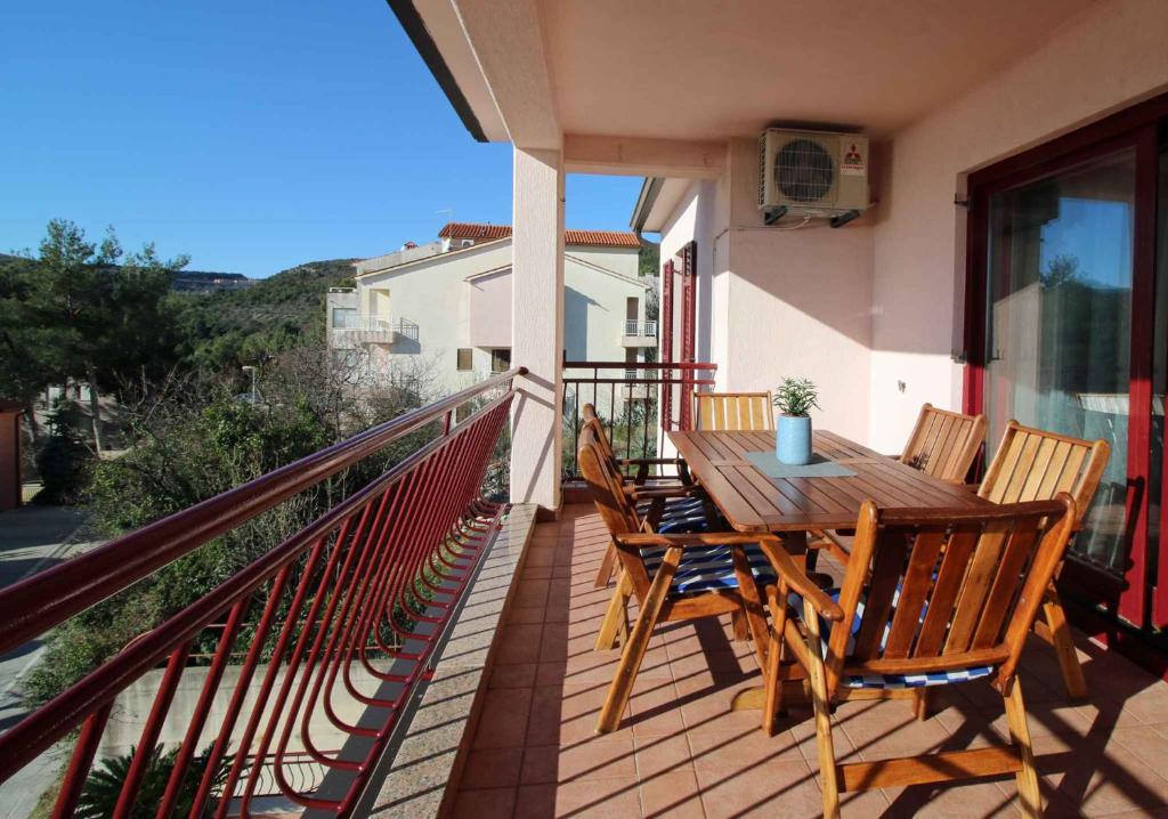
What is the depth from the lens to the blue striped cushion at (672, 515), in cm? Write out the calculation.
Edges: (639, 515), (708, 513)
Actual size across the line of sight: about 30.9 cm
Apparent size = sqrt((708 - 639)^2 + (515 - 513)^2) = 69 px
Focal length: about 620 px
Distance from the camera = focal length * actual size / apparent size = 620 * 30.9 / 69 = 277.7 cm
